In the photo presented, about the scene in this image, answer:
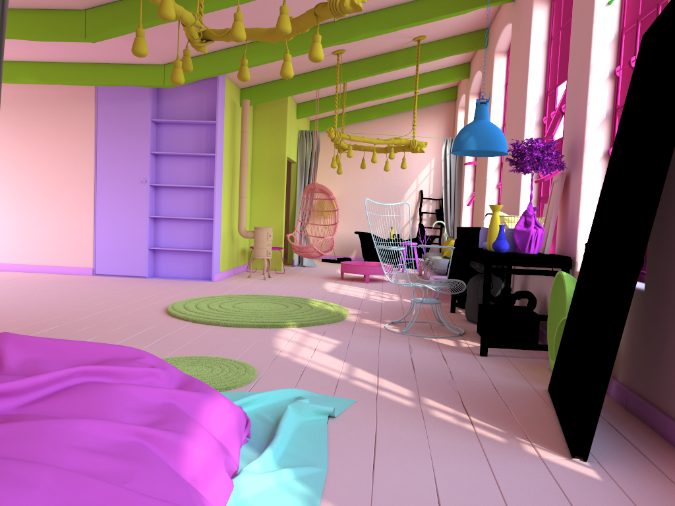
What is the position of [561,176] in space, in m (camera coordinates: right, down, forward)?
(1.82, -0.68, 4.76)

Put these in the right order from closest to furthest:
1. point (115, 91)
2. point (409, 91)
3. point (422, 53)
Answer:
point (115, 91), point (422, 53), point (409, 91)

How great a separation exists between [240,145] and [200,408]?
733 centimetres

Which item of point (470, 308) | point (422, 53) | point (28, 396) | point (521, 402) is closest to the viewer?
point (28, 396)

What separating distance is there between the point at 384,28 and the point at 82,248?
17.7ft

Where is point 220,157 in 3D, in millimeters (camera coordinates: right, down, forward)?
(-1738, -1525, 8681)

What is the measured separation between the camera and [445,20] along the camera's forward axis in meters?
8.39

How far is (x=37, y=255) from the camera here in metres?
8.83

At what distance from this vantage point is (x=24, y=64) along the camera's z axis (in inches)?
308

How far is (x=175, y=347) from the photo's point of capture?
14.6ft

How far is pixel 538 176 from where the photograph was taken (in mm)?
6494

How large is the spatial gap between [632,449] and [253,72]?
7653 millimetres

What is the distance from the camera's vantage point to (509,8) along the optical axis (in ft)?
25.0

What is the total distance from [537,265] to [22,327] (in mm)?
4257

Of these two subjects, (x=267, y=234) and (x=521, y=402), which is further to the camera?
(x=267, y=234)

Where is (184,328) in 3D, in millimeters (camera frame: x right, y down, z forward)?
(-1355, 608, 5170)

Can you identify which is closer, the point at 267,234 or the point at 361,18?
the point at 361,18

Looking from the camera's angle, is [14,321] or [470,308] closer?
[14,321]

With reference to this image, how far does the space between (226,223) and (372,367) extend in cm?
562

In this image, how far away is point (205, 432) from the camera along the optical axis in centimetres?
215

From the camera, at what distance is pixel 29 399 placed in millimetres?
1980

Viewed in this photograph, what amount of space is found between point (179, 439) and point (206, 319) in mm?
3503

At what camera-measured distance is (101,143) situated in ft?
28.2
